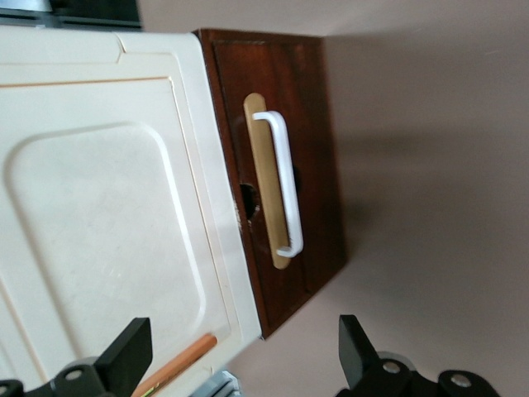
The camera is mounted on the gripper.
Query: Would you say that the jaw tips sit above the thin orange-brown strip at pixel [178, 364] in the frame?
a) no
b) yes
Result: b
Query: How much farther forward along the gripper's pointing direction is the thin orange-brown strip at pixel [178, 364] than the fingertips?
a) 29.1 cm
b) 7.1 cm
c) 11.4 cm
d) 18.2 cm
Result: c
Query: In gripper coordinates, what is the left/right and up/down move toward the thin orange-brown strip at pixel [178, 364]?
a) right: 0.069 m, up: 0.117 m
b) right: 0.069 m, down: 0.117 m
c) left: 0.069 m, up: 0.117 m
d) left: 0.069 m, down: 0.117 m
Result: d
